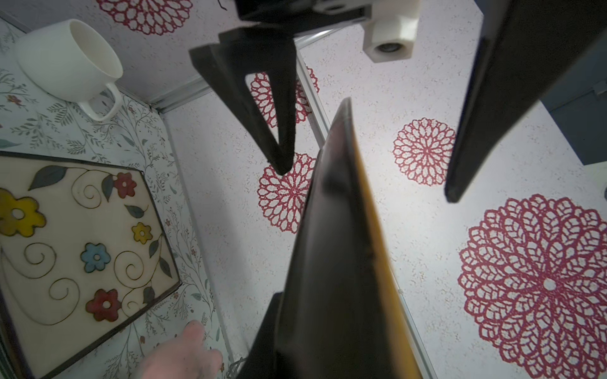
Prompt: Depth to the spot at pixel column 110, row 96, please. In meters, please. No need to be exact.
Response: It's roughly 0.44 meters from the lens.

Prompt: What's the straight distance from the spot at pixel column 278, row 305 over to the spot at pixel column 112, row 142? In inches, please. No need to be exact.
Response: My estimate is 19 inches.

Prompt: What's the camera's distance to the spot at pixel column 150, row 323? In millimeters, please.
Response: Close to 339 millimeters.

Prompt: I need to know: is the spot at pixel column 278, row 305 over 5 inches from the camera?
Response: no

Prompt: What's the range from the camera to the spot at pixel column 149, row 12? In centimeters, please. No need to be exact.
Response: Maybe 44 centimeters.

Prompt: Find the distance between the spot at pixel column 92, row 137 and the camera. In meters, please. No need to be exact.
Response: Around 0.37 meters.

